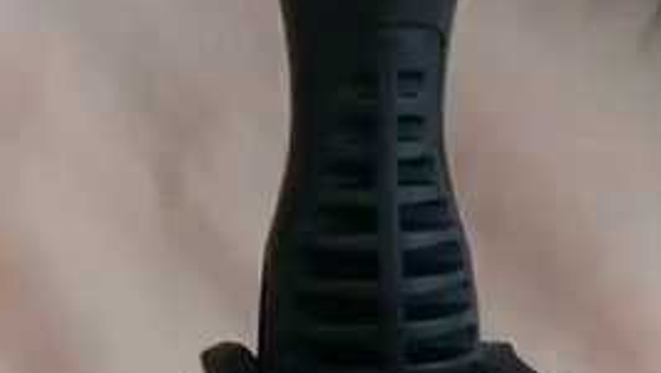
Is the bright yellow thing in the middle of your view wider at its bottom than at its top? It's wider at the bottom, but it's dark, not yellow.
I need to know which of the spot at (366, 217) and the spot at pixel (222, 319) is farther from the camera. The spot at pixel (222, 319).
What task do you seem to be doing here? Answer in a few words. Can't tell; no clear task is visible.
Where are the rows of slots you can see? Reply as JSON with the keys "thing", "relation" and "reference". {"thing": "rows of slots", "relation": "in", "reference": "dark object in the middle"}
